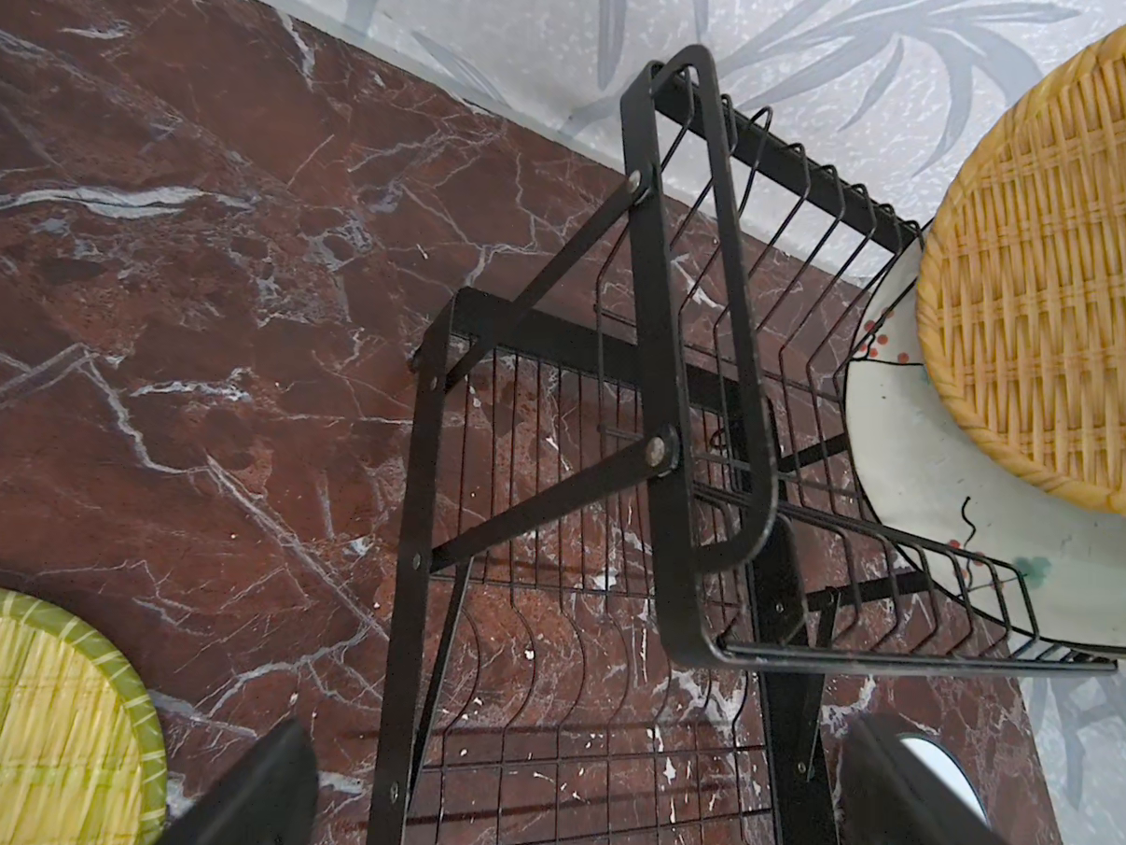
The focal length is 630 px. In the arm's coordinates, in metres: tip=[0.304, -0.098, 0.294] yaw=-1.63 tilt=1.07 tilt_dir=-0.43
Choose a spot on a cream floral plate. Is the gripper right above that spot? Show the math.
Cream floral plate: pixel (949, 502)
Going straight down, the gripper lands at: (257, 755)
Gap right in the picture ≈ 0.238 m
Gap up in the picture ≈ 0.095 m
Picture right, in the arm's axes = (cos(yaw), sin(yaw)) = (cos(-1.63), sin(-1.63)) = (-0.059, -0.998)
Picture up, in the arm's axes = (-sin(yaw), cos(yaw)) = (0.998, -0.059)
Move = gap right · picture right + gap up · picture up = 0.238 · (-0.059, -0.998) + 0.095 · (0.998, -0.059) = (0.081, -0.243) m
Target = tip + move = (0.304, -0.098) + (0.081, -0.243) = (0.385, -0.341) m
Distance to move = √(0.081² + (-0.243)²) = 0.256 m
Lined up (within 0.02 m)? 0.256 ≥ 0.02, so no
